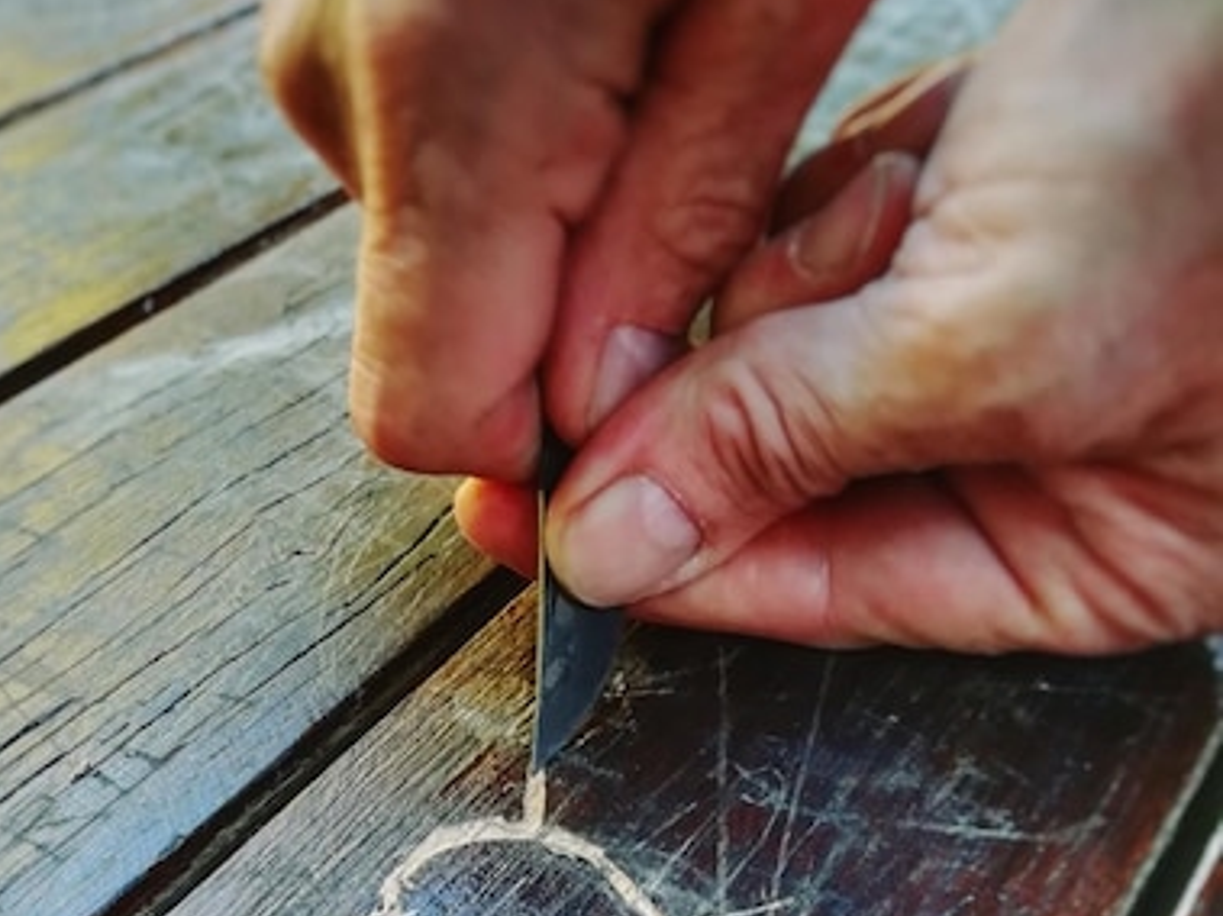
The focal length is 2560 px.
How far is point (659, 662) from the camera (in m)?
0.295
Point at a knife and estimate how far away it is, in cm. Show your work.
Pixel: (566, 637)
Opposite edges: (546, 427), (546, 766)
Span in pixels = 766 − 427 = 339 px
Real span ≈ 3.8 cm
Depth = focal length × real span ÷ span in pixels = 2560 × 3.8 ÷ 339 = 28.7 cm
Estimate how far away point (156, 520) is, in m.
0.314
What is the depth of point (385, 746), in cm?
28.4
